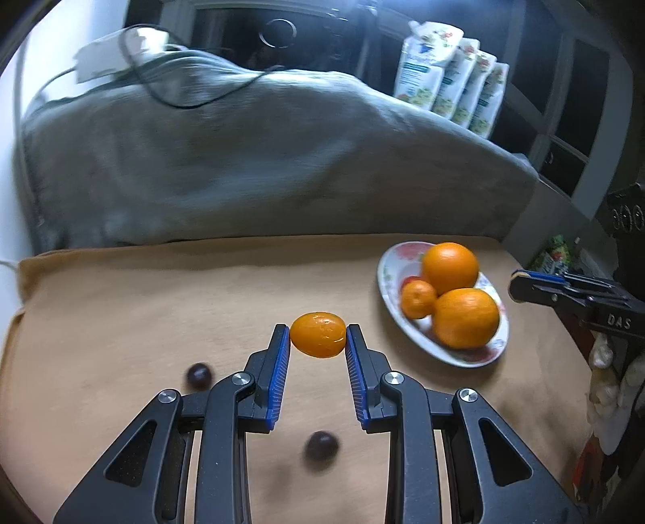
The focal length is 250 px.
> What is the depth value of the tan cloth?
approx. 0.169 metres
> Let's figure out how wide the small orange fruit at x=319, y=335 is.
approx. 0.026 metres
